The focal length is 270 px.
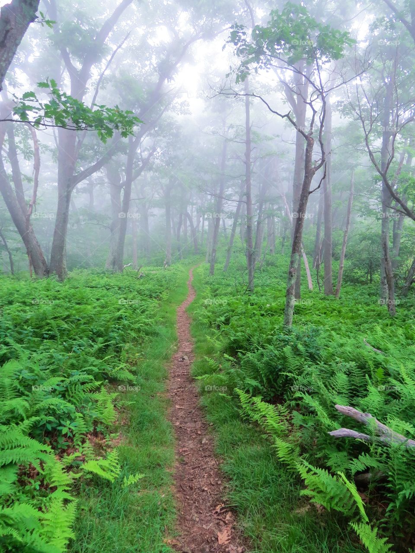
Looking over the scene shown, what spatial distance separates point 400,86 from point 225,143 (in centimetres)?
1743

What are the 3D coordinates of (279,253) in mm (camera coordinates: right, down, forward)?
(8261, -2655, 30906)

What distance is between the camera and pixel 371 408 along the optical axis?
3.25 m

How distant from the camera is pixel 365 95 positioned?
7207 millimetres

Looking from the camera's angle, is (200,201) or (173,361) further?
(200,201)

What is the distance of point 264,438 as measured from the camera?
12.6 feet

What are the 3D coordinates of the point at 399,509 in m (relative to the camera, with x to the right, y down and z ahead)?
(1.66, 2.01, 2.32)

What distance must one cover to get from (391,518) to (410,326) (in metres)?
6.65

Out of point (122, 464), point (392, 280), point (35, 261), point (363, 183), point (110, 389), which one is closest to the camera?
point (122, 464)

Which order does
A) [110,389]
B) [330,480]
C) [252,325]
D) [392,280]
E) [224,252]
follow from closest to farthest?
1. [330,480]
2. [110,389]
3. [252,325]
4. [392,280]
5. [224,252]

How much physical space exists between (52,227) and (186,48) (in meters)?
24.9

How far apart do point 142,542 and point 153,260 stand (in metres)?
33.9

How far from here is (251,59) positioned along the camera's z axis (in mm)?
7188

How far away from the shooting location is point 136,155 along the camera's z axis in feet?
78.8

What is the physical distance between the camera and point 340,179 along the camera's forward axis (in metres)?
32.0

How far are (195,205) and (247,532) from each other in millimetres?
42811

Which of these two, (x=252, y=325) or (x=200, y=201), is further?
(x=200, y=201)

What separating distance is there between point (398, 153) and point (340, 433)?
27.3 m

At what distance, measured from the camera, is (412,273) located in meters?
10.9

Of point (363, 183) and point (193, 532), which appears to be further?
point (363, 183)

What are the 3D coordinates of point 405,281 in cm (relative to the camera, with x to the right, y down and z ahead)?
(839, 19, 1142)

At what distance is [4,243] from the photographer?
73.5ft

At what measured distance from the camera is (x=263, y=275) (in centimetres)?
2009
